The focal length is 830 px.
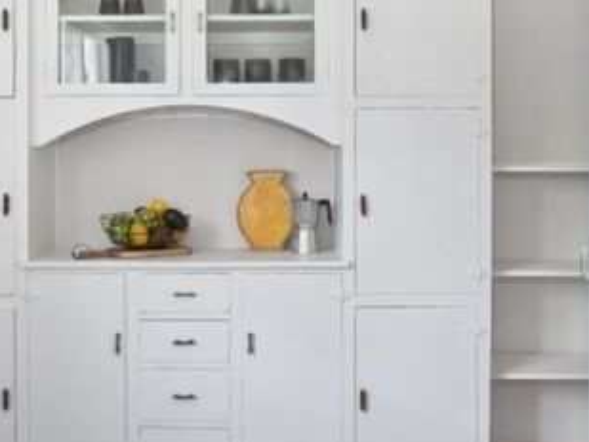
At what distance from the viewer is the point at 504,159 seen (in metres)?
3.42

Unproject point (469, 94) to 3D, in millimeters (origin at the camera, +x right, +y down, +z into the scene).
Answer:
(629, -457, 2993)

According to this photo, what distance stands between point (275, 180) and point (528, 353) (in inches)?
49.2

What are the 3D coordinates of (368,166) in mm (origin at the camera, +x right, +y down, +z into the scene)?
(267, -197, 2999)

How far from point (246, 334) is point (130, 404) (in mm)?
490

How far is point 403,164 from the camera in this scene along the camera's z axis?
9.84ft

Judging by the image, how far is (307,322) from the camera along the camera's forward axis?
2.98 m

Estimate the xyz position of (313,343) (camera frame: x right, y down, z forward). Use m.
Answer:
(0.07, 0.44, 2.98)

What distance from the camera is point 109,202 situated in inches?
134

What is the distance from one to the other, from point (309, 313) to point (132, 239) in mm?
745

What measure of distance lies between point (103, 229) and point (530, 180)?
175 centimetres

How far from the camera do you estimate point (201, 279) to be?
2.97 m

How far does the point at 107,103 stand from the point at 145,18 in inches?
13.8

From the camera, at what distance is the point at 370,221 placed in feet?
9.84

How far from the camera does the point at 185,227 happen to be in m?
3.28

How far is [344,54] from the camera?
118 inches

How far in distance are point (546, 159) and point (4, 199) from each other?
2141 millimetres

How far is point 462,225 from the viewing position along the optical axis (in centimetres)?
300
